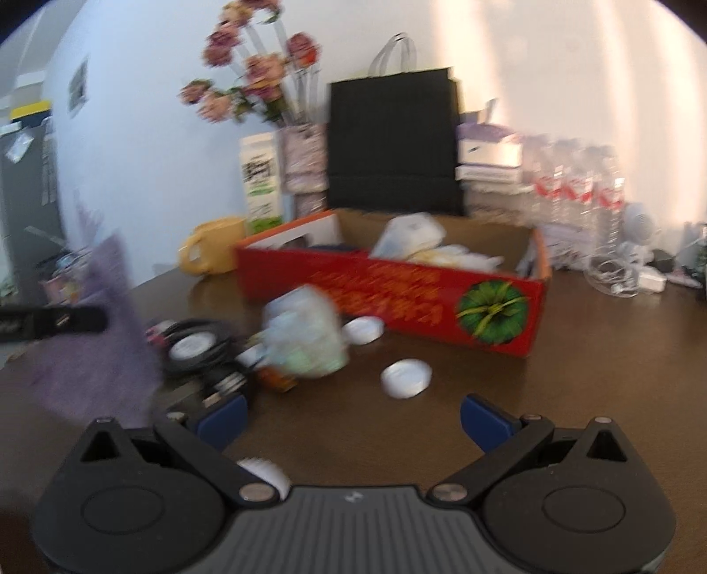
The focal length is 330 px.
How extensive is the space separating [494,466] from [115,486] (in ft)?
0.267

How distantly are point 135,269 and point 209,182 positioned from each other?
78.7 cm

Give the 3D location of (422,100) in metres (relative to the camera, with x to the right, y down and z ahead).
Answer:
(0.114, -0.371, 0.463)

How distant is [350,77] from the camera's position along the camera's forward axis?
59.0cm

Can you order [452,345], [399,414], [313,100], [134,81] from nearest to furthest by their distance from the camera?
[399,414]
[452,345]
[313,100]
[134,81]

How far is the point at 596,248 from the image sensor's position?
48.7 cm

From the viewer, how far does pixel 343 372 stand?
25.7 cm

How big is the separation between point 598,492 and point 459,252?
13.15 inches

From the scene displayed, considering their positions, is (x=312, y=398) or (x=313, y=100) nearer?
(x=312, y=398)

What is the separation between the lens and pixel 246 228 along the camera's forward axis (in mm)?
507

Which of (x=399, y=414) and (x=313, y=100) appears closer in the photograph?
(x=399, y=414)

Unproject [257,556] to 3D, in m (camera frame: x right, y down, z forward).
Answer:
(-0.015, 0.036, 0.039)

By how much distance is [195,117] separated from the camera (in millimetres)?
816

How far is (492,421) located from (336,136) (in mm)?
611

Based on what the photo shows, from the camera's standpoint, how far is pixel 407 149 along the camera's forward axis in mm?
518

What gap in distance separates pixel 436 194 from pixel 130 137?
51.77 inches

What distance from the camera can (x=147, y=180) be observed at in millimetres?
1041

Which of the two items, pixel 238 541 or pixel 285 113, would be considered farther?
pixel 285 113

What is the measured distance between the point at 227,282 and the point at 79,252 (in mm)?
1847

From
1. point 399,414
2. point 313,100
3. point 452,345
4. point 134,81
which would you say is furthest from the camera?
point 134,81

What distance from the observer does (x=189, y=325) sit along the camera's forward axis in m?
0.308

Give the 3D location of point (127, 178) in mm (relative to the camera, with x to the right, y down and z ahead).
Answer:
(-1008, -621, 1103)

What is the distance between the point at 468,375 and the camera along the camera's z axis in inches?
9.57
